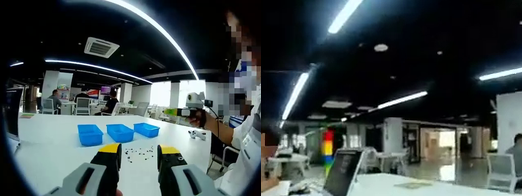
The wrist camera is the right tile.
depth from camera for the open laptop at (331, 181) around 0.90 metres
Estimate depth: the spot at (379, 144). around 5.21 metres
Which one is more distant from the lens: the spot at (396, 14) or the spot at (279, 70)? the spot at (279, 70)
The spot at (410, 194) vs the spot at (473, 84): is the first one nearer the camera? yes
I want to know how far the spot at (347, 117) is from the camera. around 5.65 metres
